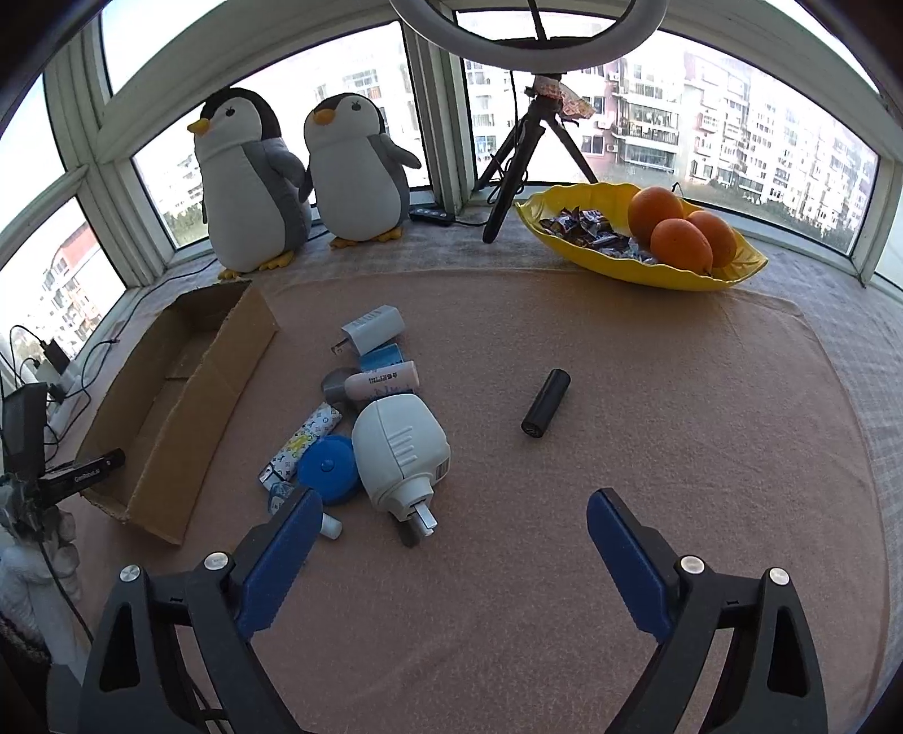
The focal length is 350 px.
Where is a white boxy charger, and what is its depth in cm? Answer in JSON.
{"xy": [402, 452], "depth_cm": 17.8}
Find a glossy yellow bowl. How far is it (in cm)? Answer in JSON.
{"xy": [606, 197], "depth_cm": 37.6}
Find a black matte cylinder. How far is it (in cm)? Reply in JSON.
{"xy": [540, 414], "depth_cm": 22.6}
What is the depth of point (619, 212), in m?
0.38
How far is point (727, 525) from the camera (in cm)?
16.7
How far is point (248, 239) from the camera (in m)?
0.40
